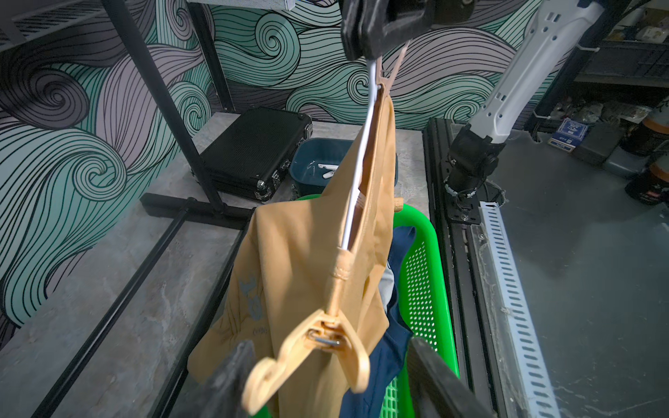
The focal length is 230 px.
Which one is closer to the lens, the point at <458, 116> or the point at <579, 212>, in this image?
The point at <579, 212> is closer to the camera.
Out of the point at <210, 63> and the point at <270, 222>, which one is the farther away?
That would be the point at <210, 63>.
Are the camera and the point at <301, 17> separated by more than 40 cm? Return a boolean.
true
